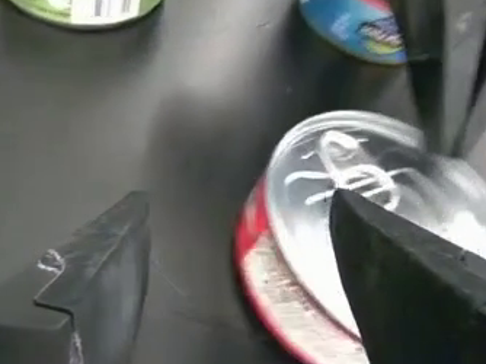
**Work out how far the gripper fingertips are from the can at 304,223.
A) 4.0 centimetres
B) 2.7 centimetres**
A) 4.0 centimetres

